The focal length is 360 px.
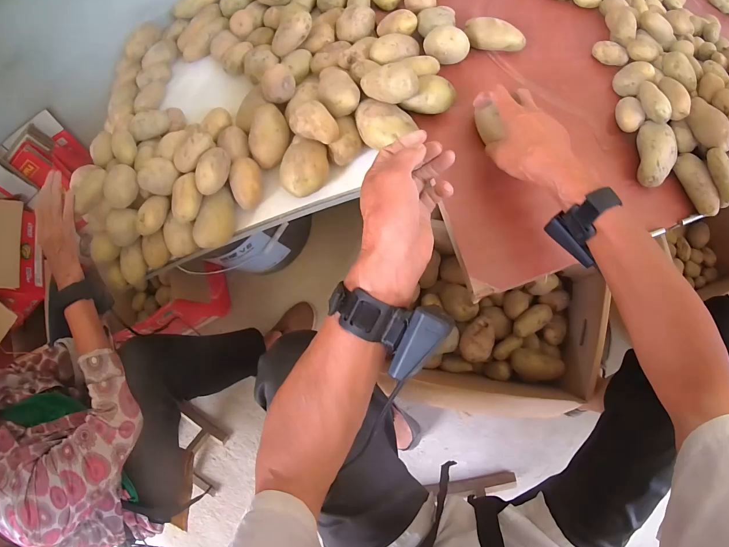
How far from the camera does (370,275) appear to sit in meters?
0.287

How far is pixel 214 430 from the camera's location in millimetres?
851

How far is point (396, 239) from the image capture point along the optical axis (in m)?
0.285

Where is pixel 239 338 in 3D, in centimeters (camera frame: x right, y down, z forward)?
(-30.0, 15.1, 79.0)

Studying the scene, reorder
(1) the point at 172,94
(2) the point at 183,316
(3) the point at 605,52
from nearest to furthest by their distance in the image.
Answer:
(3) the point at 605,52
(1) the point at 172,94
(2) the point at 183,316

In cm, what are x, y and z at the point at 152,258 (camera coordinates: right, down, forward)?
(-33.8, -2.0, 48.5)

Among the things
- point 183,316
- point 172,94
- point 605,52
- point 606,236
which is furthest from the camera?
point 183,316

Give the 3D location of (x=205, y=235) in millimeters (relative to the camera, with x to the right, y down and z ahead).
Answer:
(-223, -49, 456)

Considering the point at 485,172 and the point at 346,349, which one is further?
the point at 485,172

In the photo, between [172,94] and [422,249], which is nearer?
[422,249]

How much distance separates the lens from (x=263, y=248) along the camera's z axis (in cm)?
71.4

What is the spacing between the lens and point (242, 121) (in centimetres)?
48.0

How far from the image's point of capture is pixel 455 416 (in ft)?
2.507

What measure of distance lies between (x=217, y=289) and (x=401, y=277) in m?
0.691

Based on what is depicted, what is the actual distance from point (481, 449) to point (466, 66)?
0.812 m

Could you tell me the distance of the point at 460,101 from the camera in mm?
444

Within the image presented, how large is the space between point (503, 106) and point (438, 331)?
0.865ft

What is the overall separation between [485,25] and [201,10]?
0.588 meters

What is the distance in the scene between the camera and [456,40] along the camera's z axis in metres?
0.407

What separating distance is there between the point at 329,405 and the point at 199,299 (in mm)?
604

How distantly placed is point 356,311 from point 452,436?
2.079 ft

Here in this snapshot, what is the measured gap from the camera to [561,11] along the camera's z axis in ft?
1.506

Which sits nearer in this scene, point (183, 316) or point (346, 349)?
point (346, 349)
